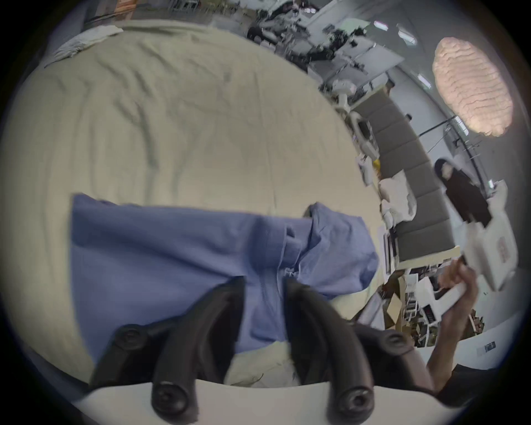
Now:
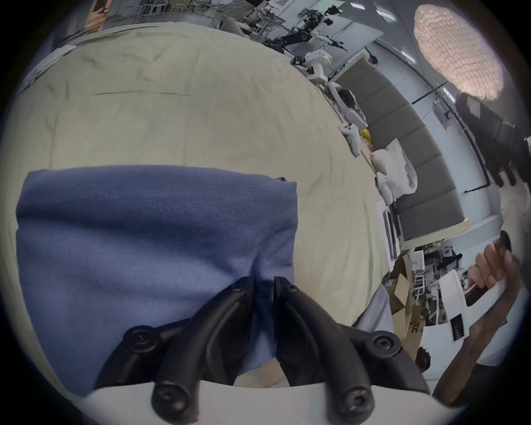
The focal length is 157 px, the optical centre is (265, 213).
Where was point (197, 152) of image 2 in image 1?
[275, 182]
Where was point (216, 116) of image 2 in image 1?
[282, 153]
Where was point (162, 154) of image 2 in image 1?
[255, 180]
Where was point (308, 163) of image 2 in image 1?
[335, 194]
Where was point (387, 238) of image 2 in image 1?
[385, 257]
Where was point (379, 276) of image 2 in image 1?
[375, 286]
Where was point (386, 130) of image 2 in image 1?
[394, 160]
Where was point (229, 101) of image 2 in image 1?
[287, 138]
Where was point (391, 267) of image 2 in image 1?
[385, 280]
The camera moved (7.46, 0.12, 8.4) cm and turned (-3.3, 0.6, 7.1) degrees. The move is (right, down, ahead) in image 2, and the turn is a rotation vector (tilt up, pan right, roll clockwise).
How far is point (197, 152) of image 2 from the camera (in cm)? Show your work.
Same point in image 1: (275, 182)
Lens distortion: too large to triangulate
Estimated depth ≈ 14.0 cm
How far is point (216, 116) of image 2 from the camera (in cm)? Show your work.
Same point in image 1: (282, 153)
Lens distortion: too large to triangulate
Estimated depth ≈ 16.9 cm
